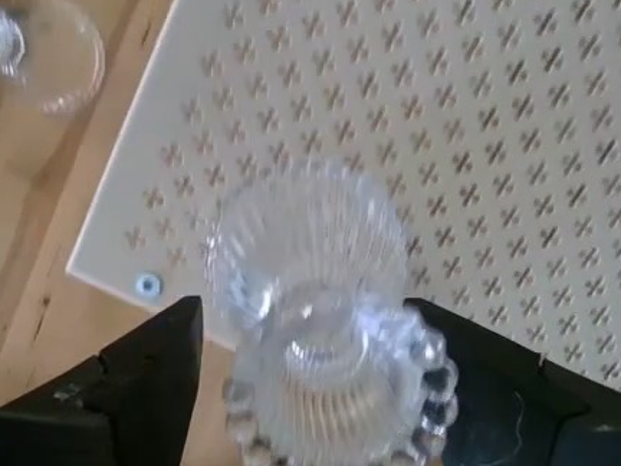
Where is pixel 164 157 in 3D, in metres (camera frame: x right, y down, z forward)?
(-0.049, -0.025, 0.152)

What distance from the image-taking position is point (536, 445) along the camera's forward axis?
0.065 metres

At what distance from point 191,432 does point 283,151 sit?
0.280 metres

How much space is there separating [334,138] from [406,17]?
42 mm

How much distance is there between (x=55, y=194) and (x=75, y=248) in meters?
0.175

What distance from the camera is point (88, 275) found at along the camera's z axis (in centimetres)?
15.9

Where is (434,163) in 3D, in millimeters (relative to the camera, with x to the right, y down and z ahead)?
(40, -23, 159)

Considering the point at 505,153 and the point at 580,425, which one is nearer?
the point at 580,425

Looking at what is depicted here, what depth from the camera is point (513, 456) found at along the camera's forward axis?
0.229 ft

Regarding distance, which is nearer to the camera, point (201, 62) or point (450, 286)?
point (201, 62)

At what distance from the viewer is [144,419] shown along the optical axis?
0.217ft

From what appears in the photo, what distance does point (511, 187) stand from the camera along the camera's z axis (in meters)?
0.163

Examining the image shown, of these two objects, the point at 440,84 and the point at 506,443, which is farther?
the point at 440,84

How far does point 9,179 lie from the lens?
29.8cm

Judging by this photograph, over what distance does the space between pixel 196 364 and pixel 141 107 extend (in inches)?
3.63

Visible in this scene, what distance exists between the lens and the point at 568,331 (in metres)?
0.175

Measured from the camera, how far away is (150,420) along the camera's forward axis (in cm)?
6.8
